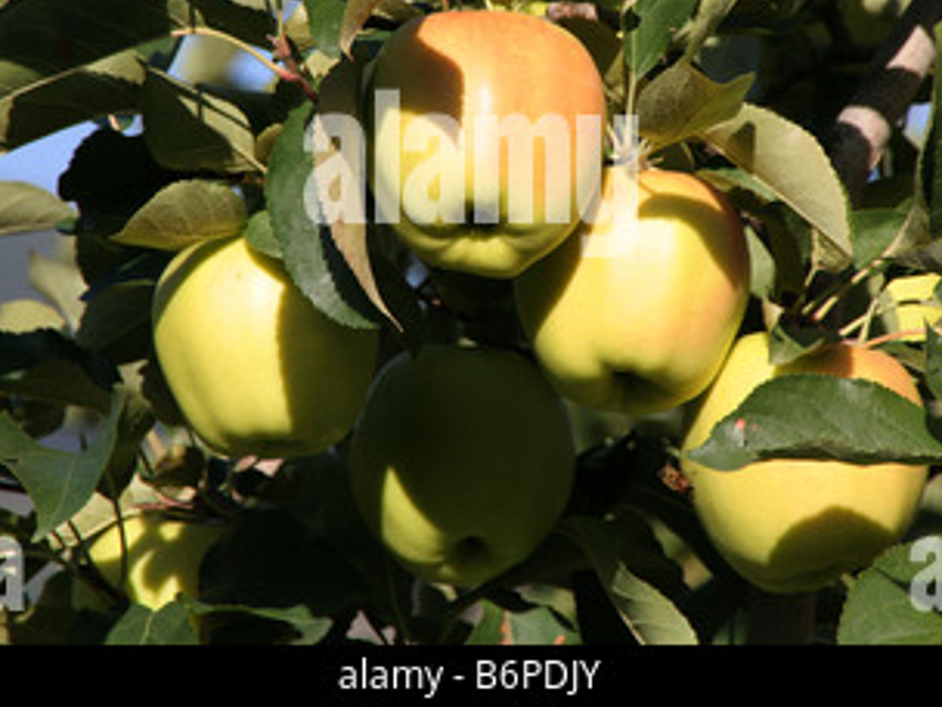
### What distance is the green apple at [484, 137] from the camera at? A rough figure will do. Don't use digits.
Seventy-four centimetres.

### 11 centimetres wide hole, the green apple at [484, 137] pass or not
Yes.

